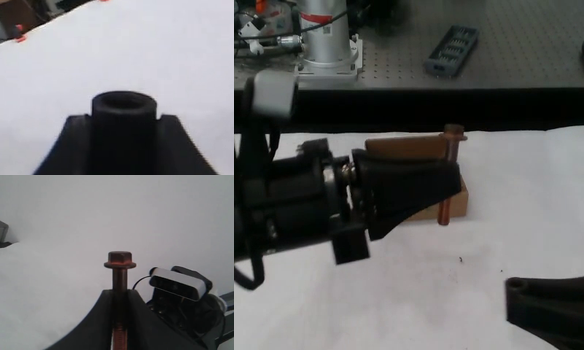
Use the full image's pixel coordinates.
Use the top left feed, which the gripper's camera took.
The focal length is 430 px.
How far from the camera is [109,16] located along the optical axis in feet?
2.32

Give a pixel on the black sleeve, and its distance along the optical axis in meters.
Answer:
(120, 174), 0.107 meters

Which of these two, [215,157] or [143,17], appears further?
[143,17]

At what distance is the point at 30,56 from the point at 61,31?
76 millimetres

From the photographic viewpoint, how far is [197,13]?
62.0 cm

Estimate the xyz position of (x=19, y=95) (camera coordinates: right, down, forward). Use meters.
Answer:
(-0.132, 0.010, 0.588)

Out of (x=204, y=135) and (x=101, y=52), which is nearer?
(x=204, y=135)

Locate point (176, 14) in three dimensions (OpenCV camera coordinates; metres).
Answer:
(0.089, -0.109, 0.637)

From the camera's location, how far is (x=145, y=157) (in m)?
0.11

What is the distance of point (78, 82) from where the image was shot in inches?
22.35

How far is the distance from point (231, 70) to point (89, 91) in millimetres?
173

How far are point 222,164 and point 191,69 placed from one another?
0.16 metres

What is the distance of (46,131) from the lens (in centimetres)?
50.3

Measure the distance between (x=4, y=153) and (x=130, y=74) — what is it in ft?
0.57

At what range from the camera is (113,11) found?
0.71 metres

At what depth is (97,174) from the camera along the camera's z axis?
0.11 m

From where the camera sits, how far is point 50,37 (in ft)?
2.32

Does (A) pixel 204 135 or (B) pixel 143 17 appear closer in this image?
(A) pixel 204 135
